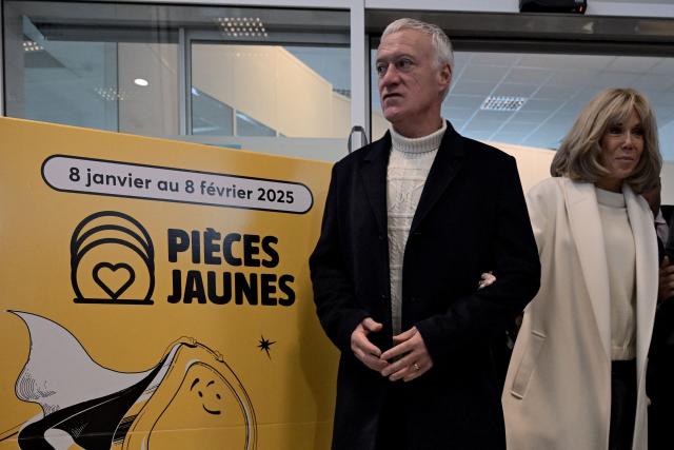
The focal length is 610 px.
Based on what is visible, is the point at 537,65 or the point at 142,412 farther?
the point at 537,65

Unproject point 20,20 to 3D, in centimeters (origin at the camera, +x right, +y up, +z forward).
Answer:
(-165, 106, 318)

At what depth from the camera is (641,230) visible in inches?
71.8

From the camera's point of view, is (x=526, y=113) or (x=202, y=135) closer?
(x=202, y=135)

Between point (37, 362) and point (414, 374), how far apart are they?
861 mm

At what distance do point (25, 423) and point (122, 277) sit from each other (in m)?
0.38

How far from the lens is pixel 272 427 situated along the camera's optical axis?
64.1 inches

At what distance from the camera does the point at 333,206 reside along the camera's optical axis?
1.54m

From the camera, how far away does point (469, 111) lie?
6.51 m

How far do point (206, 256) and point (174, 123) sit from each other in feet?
5.93

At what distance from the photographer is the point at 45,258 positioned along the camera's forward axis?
1.42 metres

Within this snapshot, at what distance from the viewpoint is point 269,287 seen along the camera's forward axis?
5.47ft

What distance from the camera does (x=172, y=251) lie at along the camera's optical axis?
156 centimetres

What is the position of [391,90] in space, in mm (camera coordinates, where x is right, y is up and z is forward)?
(130, 322, 1459)

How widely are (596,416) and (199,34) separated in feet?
8.79

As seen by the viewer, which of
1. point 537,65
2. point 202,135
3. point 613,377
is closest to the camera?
point 613,377

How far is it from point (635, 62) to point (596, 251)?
2.82 meters

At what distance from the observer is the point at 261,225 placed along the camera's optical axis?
1.67m

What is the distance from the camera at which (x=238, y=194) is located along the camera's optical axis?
1646 mm

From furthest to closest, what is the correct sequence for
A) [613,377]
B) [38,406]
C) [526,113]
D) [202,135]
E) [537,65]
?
1. [526,113]
2. [537,65]
3. [202,135]
4. [613,377]
5. [38,406]

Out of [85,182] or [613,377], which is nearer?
[85,182]

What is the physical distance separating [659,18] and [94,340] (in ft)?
11.1

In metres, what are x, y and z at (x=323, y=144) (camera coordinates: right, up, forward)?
(-0.06, 0.39, 2.94)
